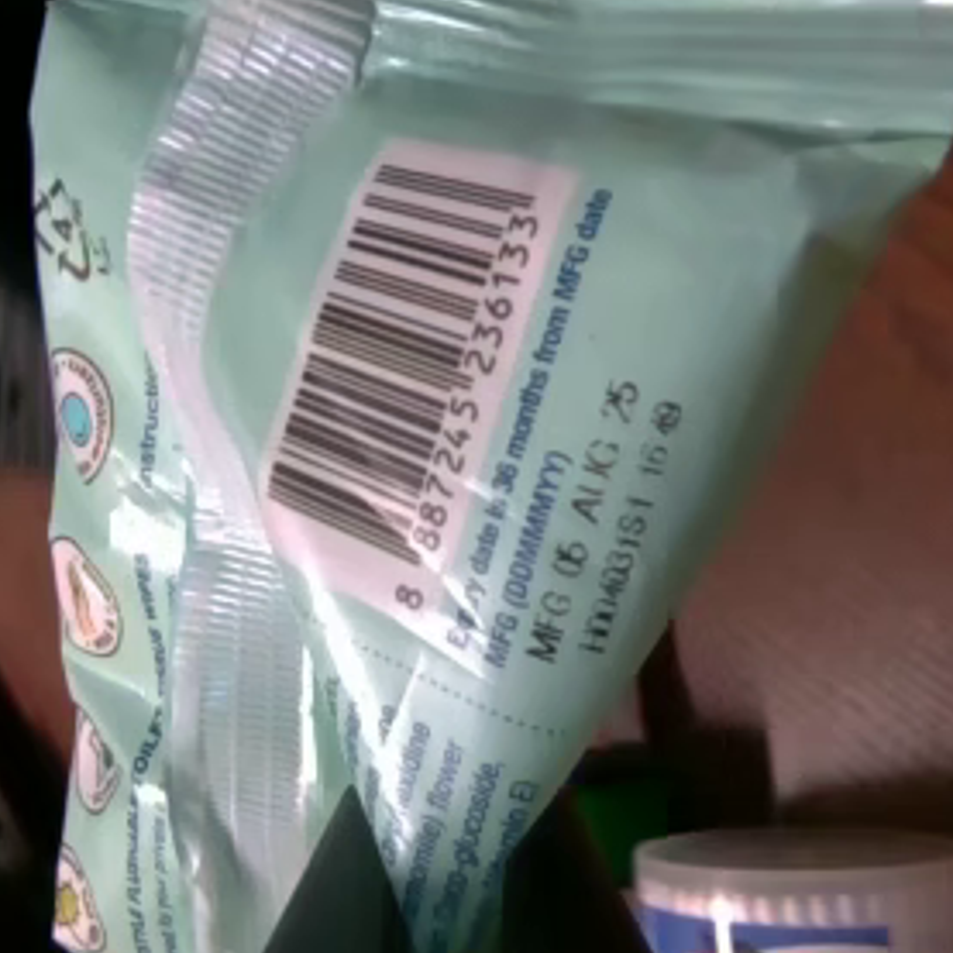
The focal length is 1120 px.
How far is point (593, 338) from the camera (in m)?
0.069
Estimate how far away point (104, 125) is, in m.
0.106
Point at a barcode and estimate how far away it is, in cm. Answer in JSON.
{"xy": [435, 273], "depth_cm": 7.7}
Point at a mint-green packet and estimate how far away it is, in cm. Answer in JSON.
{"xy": [521, 194], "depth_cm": 7.3}
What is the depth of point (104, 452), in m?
0.116
